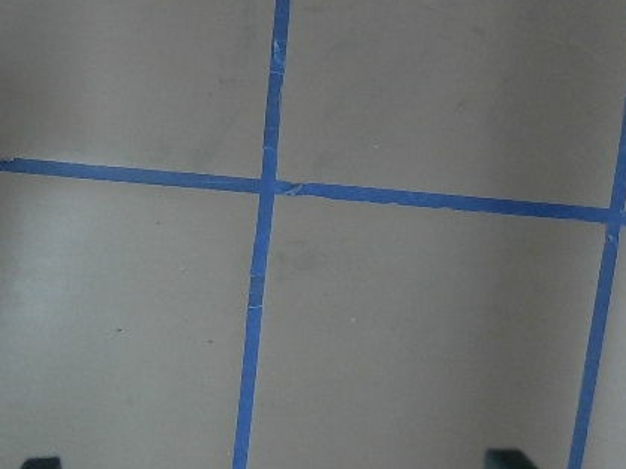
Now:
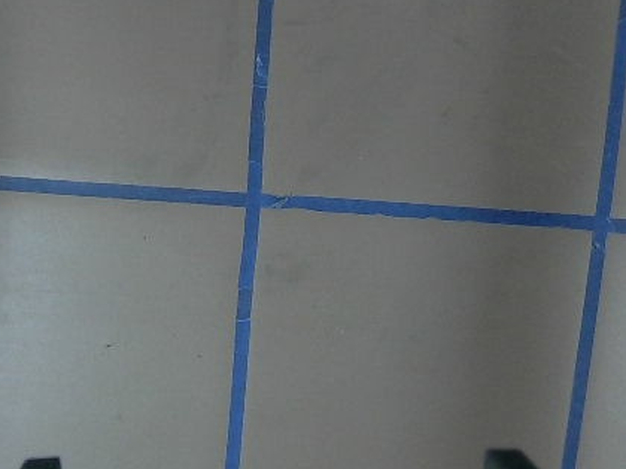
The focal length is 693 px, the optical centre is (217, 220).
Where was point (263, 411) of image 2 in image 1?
[272, 398]
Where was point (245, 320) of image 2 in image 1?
[256, 307]
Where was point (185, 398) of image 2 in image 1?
[195, 383]
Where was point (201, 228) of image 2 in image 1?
[215, 214]
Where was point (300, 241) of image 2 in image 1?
[313, 229]
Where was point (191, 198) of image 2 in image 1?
[205, 184]
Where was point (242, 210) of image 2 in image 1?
[256, 197]
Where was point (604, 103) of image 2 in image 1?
[621, 95]
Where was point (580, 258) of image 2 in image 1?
[593, 250]
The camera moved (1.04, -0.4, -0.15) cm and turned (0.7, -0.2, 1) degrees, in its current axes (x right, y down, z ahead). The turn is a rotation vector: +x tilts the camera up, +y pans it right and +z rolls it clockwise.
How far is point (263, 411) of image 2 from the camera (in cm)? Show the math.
In image 1: (272, 398)
Lens distortion: small
With the camera's turn undone = (272, 398) rotated by (-0.7, 0.2, -1) degrees = (278, 406)
Shift in x = 278 - 263 = 15 px
Pixels from centre = 278 - 217 = 61 px
Depth = (focal length * move right - pixels from centre * move ahead) / shift = (693 * 1.04 - 61 * (-0.15)) / 15 = (720.72 - (-9.15)) / 15 = 729.87 / 15 = 48.7 cm
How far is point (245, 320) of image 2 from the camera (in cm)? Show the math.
In image 1: (256, 307)
Lens distortion: small
With the camera's turn undone = (256, 307) rotated by (-0.7, 0.2, -1) degrees = (260, 315)
Shift in x = 260 - 245 = 15 px
Pixels from centre = 260 - 217 = 43 px
Depth = (focal length * move right - pixels from centre * move ahead) / shift = (693 * 1.04 - 43 * (-0.15)) / 15 = (720.72 - (-6.45)) / 15 = 727.17 / 15 = 48.5 cm
